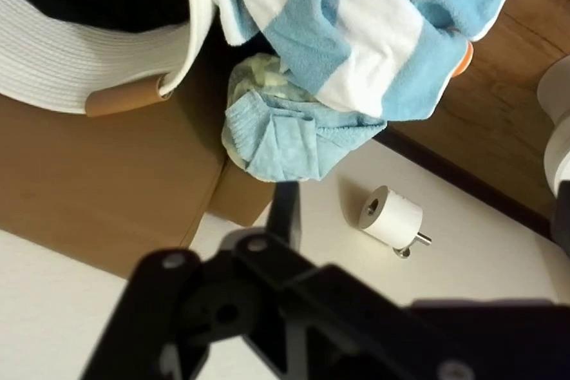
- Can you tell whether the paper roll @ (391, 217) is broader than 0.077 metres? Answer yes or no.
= yes
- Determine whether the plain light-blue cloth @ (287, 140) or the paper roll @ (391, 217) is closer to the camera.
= plain light-blue cloth
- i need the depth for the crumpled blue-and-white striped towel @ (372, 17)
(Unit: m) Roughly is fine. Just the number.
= 0.54
